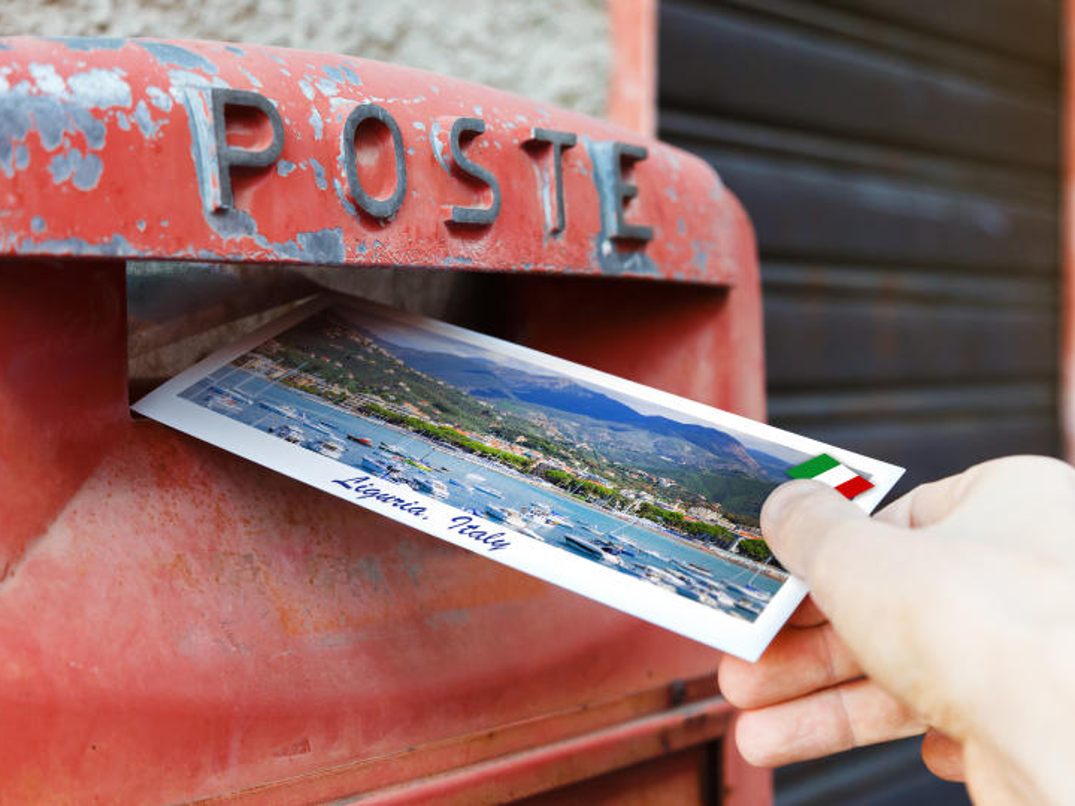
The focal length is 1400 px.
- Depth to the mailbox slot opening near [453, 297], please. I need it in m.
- 0.360 m
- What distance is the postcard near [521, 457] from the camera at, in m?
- 0.278 m
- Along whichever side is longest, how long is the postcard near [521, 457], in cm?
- 14.0 cm
